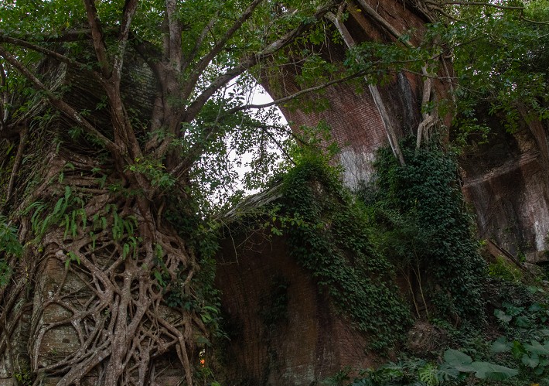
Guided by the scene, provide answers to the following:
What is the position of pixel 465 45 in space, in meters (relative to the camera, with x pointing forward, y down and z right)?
(7.67, -2.24, 2.89)

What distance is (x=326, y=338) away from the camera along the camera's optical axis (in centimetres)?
875

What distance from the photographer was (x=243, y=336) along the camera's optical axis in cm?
1004

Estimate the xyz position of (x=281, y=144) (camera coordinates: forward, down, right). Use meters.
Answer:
(8.37, -0.83, 0.10)

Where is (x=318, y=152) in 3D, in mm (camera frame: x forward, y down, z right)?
(9671, -804, 853)

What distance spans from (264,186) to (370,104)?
18.9ft

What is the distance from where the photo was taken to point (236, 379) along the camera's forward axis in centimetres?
987

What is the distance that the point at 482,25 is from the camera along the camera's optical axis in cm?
755

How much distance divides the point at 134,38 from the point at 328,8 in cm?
301

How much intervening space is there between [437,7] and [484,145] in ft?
20.8

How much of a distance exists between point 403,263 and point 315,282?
2.43m

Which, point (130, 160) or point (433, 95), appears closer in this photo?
point (130, 160)

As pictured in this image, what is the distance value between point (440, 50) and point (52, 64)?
6050mm

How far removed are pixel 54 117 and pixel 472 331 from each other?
28.2 feet

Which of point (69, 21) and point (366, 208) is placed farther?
point (366, 208)

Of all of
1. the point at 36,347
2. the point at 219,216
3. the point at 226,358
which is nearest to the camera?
the point at 36,347

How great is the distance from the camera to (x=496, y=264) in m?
11.9

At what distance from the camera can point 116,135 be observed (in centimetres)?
597

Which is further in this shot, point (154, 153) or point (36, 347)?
point (154, 153)

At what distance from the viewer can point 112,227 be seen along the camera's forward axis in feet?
19.1

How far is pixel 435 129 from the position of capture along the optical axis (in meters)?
12.5

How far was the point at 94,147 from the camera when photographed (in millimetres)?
6585

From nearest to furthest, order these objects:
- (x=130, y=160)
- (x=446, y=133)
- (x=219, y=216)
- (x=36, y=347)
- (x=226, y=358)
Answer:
(x=36, y=347), (x=130, y=160), (x=219, y=216), (x=226, y=358), (x=446, y=133)
